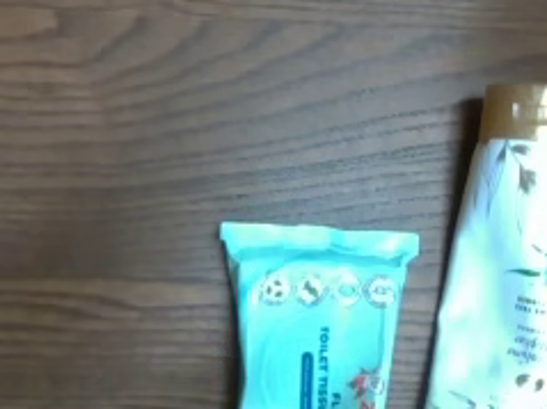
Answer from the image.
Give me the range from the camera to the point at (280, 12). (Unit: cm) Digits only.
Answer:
35.4
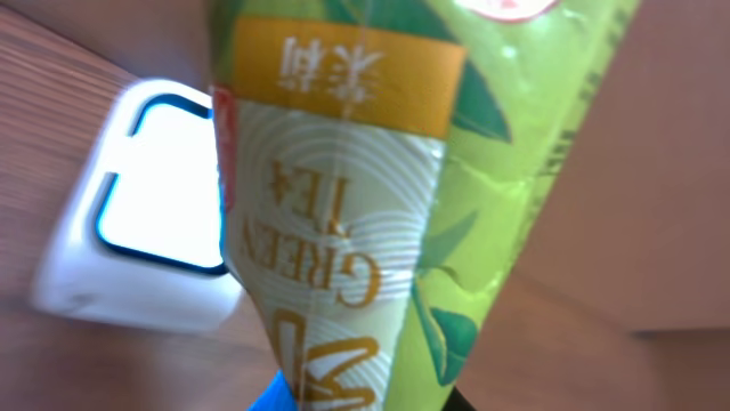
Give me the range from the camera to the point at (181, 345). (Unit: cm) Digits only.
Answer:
23.0
